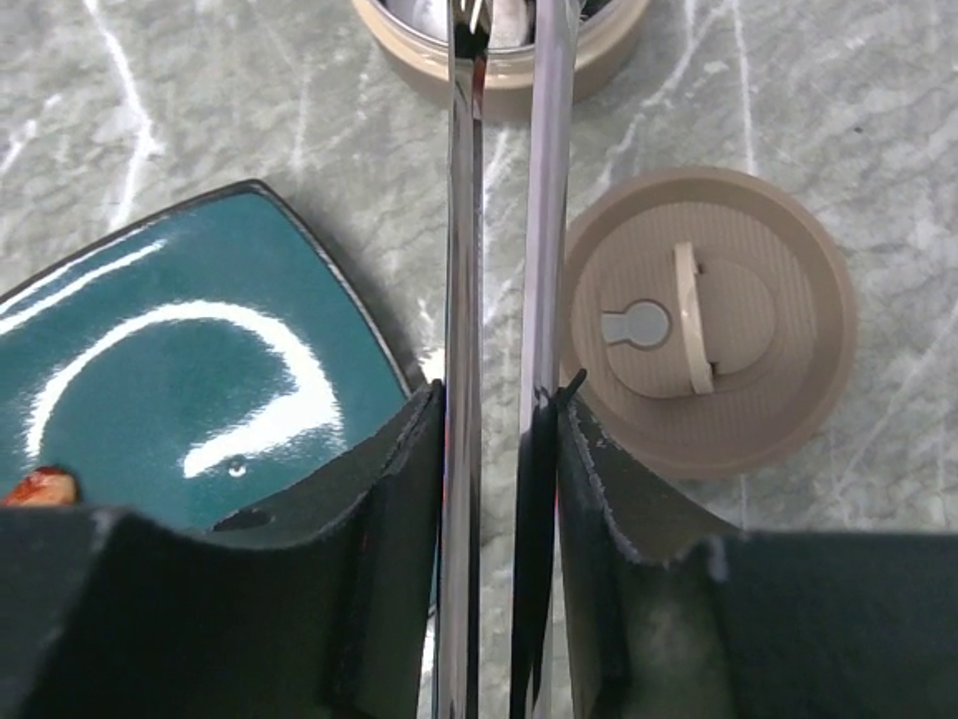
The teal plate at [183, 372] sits 0.157 m from the gripper's fingertips.
